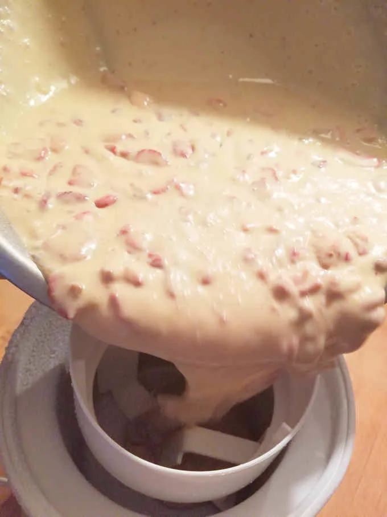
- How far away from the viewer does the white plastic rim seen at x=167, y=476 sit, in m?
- 0.357 m
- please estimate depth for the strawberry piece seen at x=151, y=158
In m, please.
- 0.367 m
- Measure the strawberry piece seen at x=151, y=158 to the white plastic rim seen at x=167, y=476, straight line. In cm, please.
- 13.1 cm
